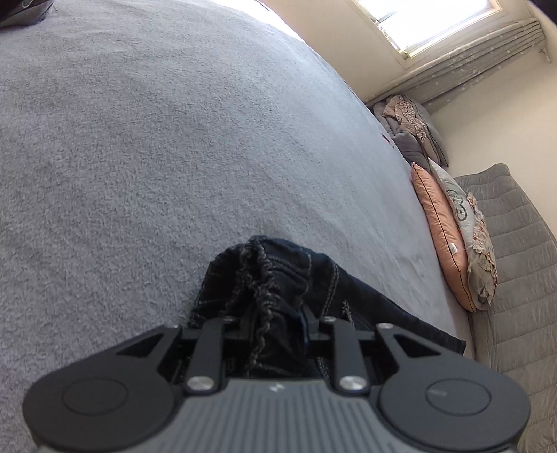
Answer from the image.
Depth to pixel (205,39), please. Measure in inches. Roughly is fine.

It's about 12 in away.

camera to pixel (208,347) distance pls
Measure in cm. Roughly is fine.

Close to 8 cm.

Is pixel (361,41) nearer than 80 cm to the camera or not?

No

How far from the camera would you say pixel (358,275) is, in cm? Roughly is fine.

Pixel (358,275) sits about 32 cm away.

